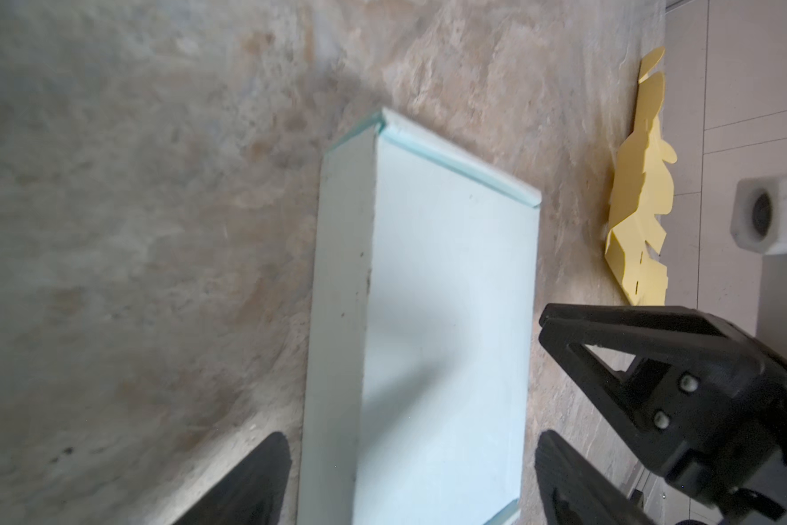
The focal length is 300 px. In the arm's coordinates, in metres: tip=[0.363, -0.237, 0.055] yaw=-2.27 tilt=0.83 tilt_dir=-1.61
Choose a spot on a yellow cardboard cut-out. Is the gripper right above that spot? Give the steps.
Yellow cardboard cut-out: pixel (644, 144)
Spot straight below the gripper: (396, 439)
Error right in the image ~ 0.287 m
Error up in the image ~ 0.165 m
Image right, in the arm's axes = (cos(yaw), sin(yaw)) = (cos(-2.27), sin(-2.27)) = (-0.644, -0.765)
Image up, in the arm's axes = (-sin(yaw), cos(yaw)) = (0.765, -0.644)
Move = error right * image right + error up * image up = 0.287 * (-0.644, -0.765) + 0.165 * (0.765, -0.644) = (-0.059, -0.326) m
Goal = tip + move = (0.363, -0.237) + (-0.059, -0.326) = (0.304, -0.563) m
Length of the move = sqrt((-0.059)**2 + (-0.326)**2) = 0.331 m
Lined up (within 0.02 m)? 0.331 >= 0.02, so no
